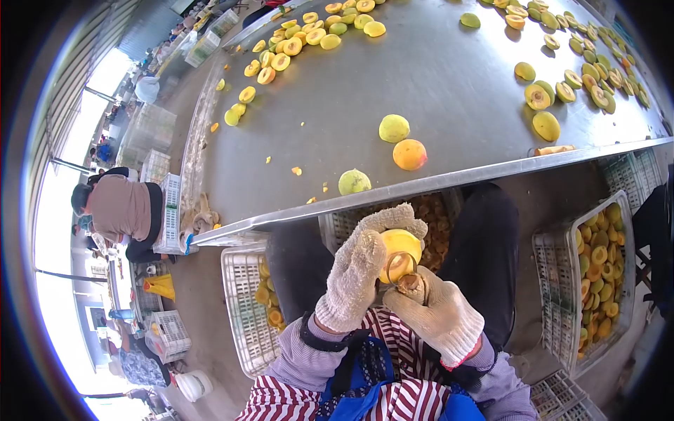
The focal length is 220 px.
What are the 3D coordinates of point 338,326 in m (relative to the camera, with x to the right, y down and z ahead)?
(-0.018, 0.128, 0.217)

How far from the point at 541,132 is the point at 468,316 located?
1.227 feet

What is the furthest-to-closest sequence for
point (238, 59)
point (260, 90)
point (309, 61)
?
1. point (238, 59)
2. point (260, 90)
3. point (309, 61)

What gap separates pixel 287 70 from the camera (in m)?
0.553

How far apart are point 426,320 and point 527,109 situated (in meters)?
0.458

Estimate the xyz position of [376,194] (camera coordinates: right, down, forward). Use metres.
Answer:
(0.035, -0.029, 0.336)

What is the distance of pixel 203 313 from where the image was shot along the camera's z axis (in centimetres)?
112.2

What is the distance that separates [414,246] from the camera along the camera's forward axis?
0.690 feet

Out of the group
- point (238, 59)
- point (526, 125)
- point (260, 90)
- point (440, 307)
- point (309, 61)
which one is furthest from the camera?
point (238, 59)

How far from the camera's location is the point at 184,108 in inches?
65.94

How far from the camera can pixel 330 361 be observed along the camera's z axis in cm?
23.7

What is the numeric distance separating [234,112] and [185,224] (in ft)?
1.330

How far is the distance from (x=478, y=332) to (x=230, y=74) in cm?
115.3

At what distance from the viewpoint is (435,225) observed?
69.0 centimetres

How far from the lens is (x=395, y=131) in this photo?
368 millimetres

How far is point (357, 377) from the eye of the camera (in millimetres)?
254

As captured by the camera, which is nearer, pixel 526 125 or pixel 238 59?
pixel 526 125

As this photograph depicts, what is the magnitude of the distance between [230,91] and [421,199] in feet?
2.816

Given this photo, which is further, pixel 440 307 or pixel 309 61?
pixel 309 61

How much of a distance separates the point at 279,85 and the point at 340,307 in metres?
0.635

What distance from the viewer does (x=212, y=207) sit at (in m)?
0.568

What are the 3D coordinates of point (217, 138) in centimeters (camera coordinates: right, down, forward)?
(-49.3, -26.7, 62.6)

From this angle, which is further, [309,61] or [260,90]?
[260,90]
